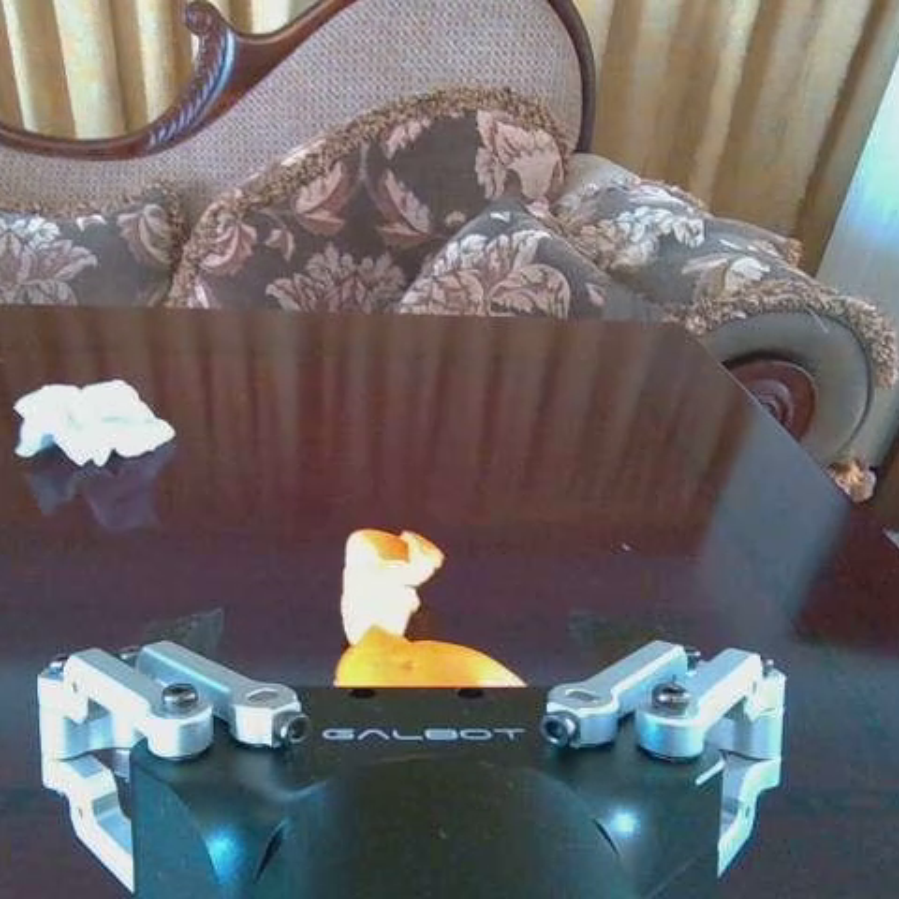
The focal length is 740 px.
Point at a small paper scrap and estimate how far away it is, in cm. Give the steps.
Pixel: (102, 420)
Edges: (21, 428), (162, 419)
Span in pixels = √((162 − 21)² + (428 − 419)²) = 141 px
Real span ≈ 6.4 cm
Depth = focal length × real span / span in pixels = 740 × 6.4 / 141 = 33.6 cm
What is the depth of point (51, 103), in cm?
199.5
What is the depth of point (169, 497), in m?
0.33
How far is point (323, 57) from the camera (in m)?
1.46
